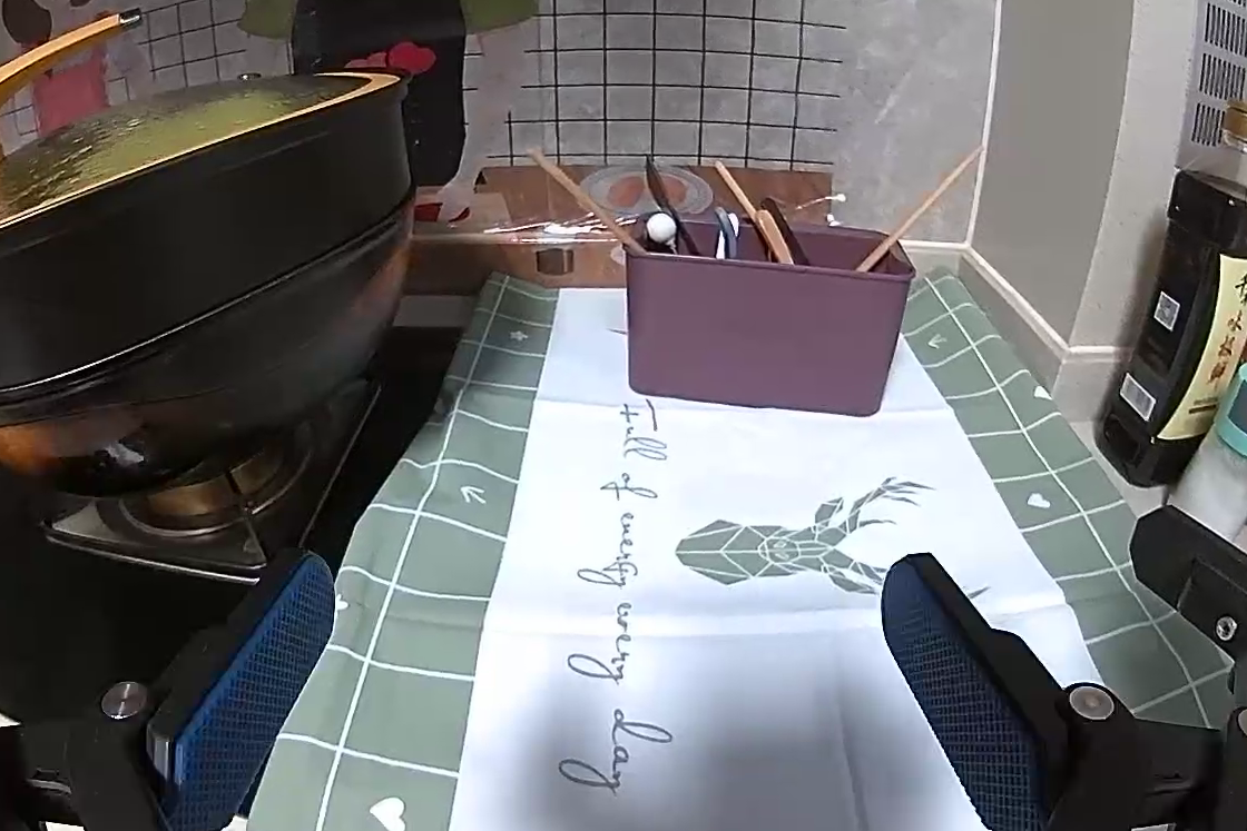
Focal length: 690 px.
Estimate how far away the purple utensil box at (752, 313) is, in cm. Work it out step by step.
Physical size ~ 18.0 cm
Edge pixels: (627, 302), (900, 326)
Apparent size = sqrt((900 - 627)**2 + (326 - 302)**2) = 274 px
Depth = focal length * physical size / apparent size = 690 * 18.0 / 274 = 45.3 cm
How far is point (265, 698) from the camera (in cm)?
7.7
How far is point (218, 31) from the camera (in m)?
0.514
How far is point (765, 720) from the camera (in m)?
0.256
